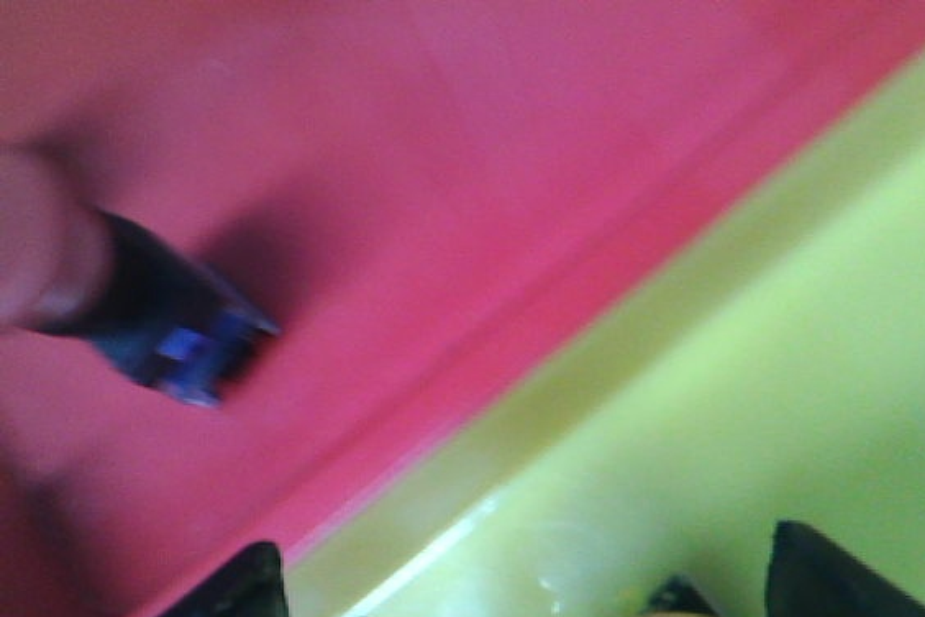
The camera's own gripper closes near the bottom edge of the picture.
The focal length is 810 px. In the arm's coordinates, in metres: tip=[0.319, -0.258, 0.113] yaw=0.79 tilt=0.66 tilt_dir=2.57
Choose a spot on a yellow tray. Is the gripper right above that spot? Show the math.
Yellow tray: pixel (832, 365)
Going straight down, the gripper lands at: (597, 604)
Error right in the picture ≈ 0.062 m
Error up in the picture ≈ 0.057 m
Picture right, in the arm's axes = (cos(yaw), sin(yaw)) = (cos(0.79), sin(0.79)) = (0.704, 0.710)
Picture up, in the arm's axes = (-sin(yaw), cos(yaw)) = (-0.710, 0.704)
Move = error right × picture right + error up × picture up = 0.062 × (0.704, 0.710) + 0.057 × (-0.710, 0.704) = (0.003, 0.084) m
New position = tip + move = (0.319, -0.258) + (0.003, 0.084) = (0.322, -0.174) m
Distance to move = √(0.003² + 0.084²) = 0.084 m
Lined up (within 0.02 m)? 0.084 ≥ 0.02, so no
